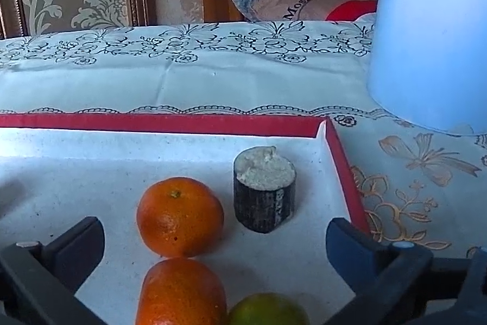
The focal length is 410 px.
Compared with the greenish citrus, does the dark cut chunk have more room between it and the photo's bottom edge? yes
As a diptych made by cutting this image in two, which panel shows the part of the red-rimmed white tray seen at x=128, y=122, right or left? left
